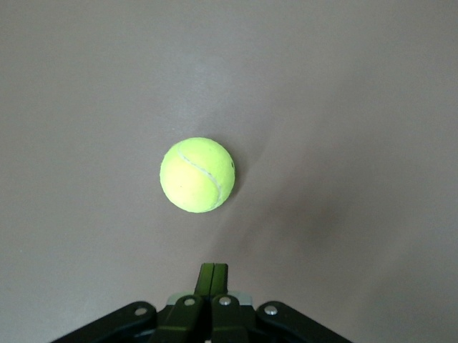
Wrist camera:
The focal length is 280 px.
1. I'm curious how wide the tennis ball @ 197,169 is. Give it in centimeters. Digits only.
6.4
